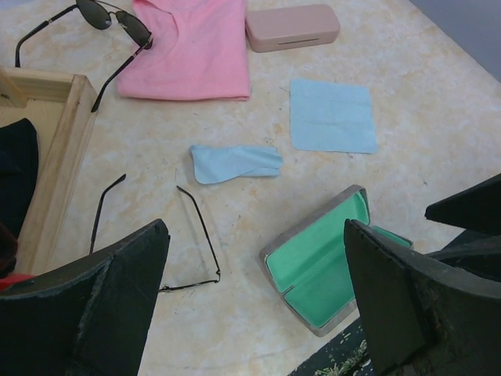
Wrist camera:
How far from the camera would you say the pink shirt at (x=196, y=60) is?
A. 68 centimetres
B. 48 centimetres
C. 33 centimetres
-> B
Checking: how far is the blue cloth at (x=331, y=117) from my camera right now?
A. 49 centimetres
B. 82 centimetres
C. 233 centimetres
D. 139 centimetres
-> A
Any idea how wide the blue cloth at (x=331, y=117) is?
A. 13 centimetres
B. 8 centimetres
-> A
